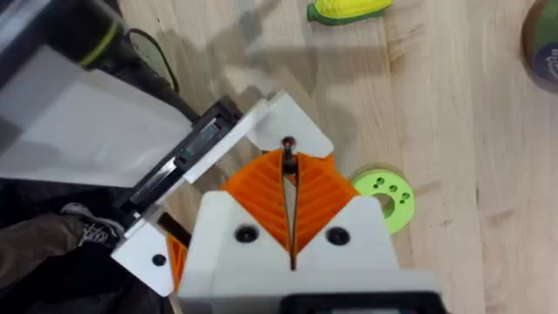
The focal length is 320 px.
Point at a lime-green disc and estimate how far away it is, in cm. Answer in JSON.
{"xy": [377, 182], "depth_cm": 39.5}
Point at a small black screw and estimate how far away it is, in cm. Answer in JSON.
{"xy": [159, 260], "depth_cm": 23.3}
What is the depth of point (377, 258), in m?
0.128
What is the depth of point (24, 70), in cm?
9.7
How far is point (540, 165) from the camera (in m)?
0.401
